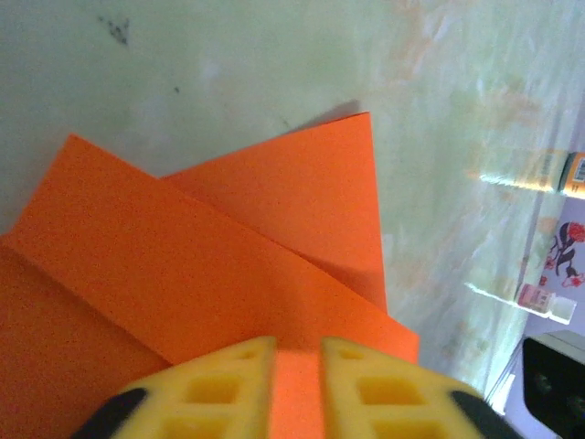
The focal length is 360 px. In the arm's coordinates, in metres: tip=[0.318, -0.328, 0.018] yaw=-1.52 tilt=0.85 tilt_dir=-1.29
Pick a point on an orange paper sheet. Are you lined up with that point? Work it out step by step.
Orange paper sheet: pixel (153, 278)
Spot straight below the gripper: (295, 330)
Offset right in the picture ≈ -0.035 m
Offset up in the picture ≈ 0.028 m
Picture right, in the arm's axes = (cos(yaw), sin(yaw)) = (cos(-1.52), sin(-1.52)) = (0.051, -0.999)
Picture up, in the arm's axes = (-sin(yaw), cos(yaw)) = (0.999, 0.051)
Move = offset right × picture right + offset up × picture up = -0.035 × (0.051, -0.999) + 0.028 × (0.999, 0.051) = (0.026, 0.036) m
New position = tip + move = (0.318, -0.328) + (0.026, 0.036) = (0.344, -0.292) m
Length of the move = √(0.026² + 0.036²) = 0.044 m
Lined up (within 0.02 m)? 0.044 ≥ 0.02, so no
